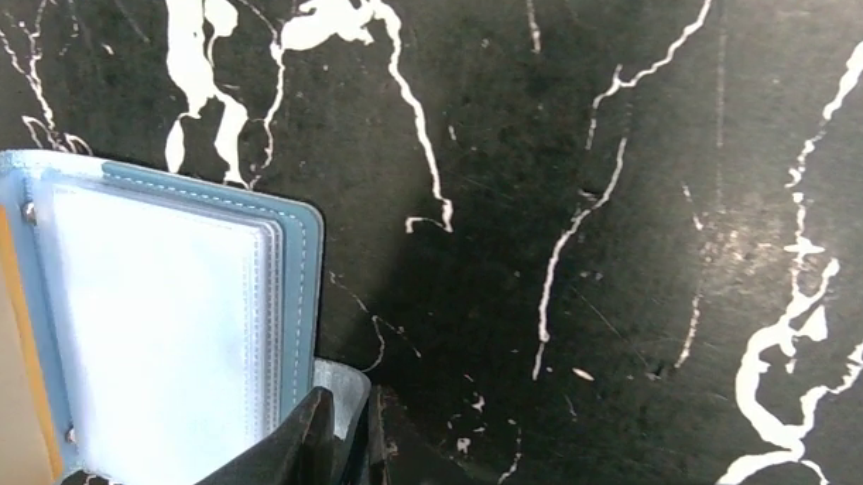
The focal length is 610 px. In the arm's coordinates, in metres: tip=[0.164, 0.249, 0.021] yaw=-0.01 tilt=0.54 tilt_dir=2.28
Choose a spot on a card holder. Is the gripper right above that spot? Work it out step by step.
Card holder: pixel (47, 306)
Going straight down, the gripper lands at: (358, 385)
Gap right in the picture ≈ -0.086 m
Gap up in the picture ≈ 0.013 m
Picture right, in the arm's axes = (cos(yaw), sin(yaw)) = (cos(-0.01), sin(-0.01)) = (1.000, -0.010)
Picture up, in the arm's axes = (-sin(yaw), cos(yaw)) = (0.010, 1.000)
Move = gap right × picture right + gap up × picture up = -0.086 × (1.000, -0.010) + 0.013 × (0.010, 1.000) = (-0.086, 0.014) m
New position = tip + move = (0.164, 0.249) + (-0.086, 0.014) = (0.078, 0.263) m
Distance to move = √((-0.086)² + 0.014²) = 0.087 m
Lined up (within 0.02 m)? 0.087 ≥ 0.02, so no
